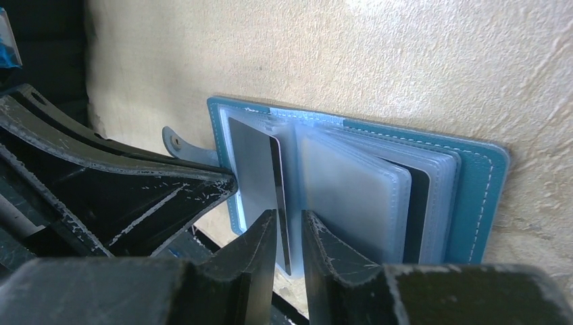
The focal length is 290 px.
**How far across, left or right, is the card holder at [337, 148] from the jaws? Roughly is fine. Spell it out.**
Two centimetres right.

